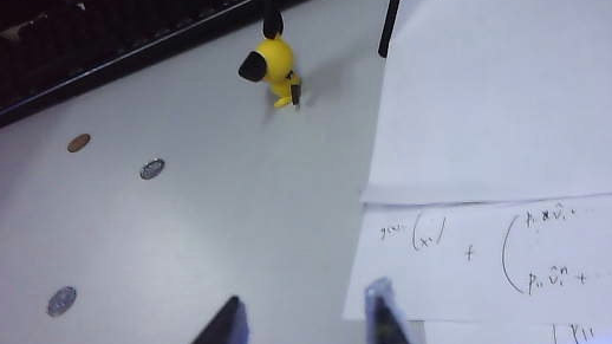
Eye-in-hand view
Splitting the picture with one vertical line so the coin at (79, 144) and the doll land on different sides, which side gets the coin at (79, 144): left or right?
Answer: Left
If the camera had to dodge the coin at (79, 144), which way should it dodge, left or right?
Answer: Right
